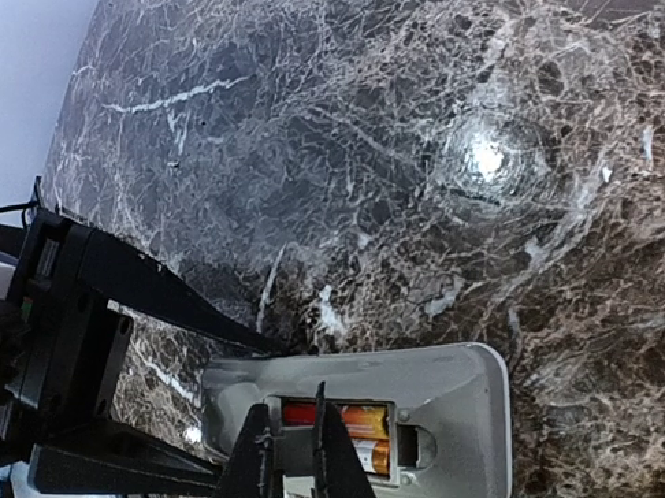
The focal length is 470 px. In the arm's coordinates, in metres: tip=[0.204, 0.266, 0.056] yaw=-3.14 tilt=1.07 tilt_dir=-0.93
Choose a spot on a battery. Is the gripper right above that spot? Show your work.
Battery: pixel (363, 419)
Where the gripper would land: (378, 406)
Offset right in the picture ≈ -0.005 m
Offset up in the picture ≈ -0.003 m
Picture right, in the arm's axes = (cos(yaw), sin(yaw)) = (cos(-3.14), sin(-3.14)) = (-1.000, -0.002)
Picture up, in the arm's axes = (-sin(yaw), cos(yaw)) = (0.002, -1.000)
Move = offset right × picture right + offset up × picture up = -0.005 × (-1.000, -0.002) + (-0.003) × (0.002, -1.000) = (0.005, 0.003) m
Goal = tip + move = (0.204, 0.266) + (0.005, 0.003) = (0.209, 0.269) m
Length of the move = √(0.005² + 0.003²) = 0.006 m
Lined up (within 0.02 m)? 0.006 < 0.02, so yes
